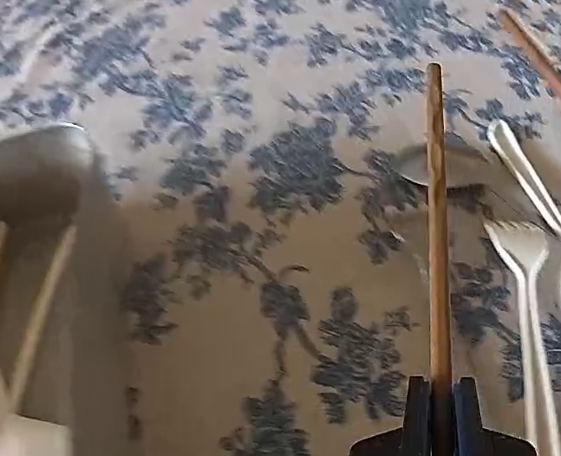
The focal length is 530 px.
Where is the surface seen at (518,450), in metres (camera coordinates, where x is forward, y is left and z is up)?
(0.083, -0.041, -0.041)

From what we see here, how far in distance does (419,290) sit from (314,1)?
280mm

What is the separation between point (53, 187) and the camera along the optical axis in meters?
0.247

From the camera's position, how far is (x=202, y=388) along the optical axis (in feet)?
0.647

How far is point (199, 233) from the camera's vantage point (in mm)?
248

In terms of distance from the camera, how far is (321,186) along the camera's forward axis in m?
0.259

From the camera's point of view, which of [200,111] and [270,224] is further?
[200,111]

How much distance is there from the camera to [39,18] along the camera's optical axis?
1.477ft

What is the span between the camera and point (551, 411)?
0.550 ft

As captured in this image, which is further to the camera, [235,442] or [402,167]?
[402,167]

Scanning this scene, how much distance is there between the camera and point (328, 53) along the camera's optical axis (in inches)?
13.45

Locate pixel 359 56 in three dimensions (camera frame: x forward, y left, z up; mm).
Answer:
(336, -47, 112)

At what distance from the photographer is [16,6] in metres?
0.486

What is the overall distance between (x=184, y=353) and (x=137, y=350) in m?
0.021

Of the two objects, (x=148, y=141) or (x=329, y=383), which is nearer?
(x=329, y=383)

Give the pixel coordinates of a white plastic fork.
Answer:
(524, 269)

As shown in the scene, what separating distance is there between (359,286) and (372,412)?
5.6 cm

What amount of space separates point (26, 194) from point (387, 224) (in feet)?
0.589

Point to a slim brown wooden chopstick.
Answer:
[437, 226]
